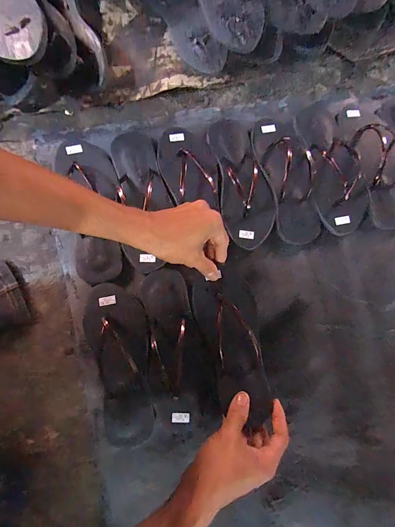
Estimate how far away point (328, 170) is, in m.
0.497
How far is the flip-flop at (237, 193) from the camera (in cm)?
48.4
